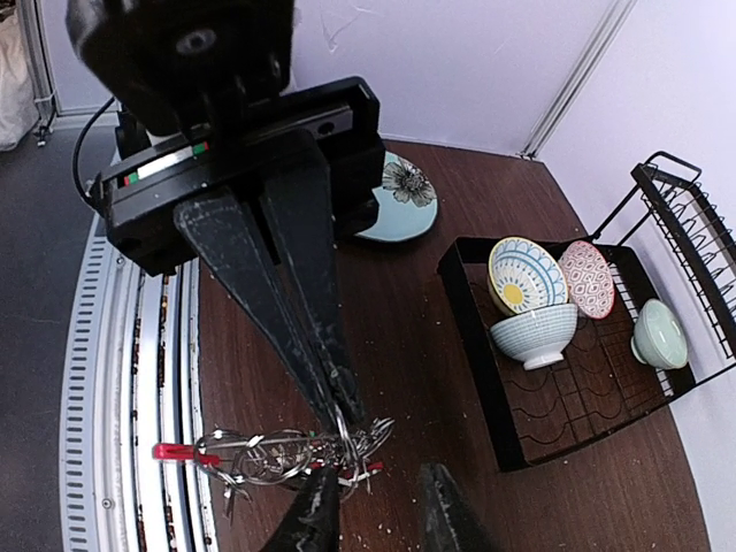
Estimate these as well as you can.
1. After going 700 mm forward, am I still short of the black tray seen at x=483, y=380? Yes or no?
no
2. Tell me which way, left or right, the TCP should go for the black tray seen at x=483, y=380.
right
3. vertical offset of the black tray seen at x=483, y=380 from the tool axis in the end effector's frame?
186 mm down
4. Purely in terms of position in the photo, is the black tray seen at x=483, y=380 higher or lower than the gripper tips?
higher
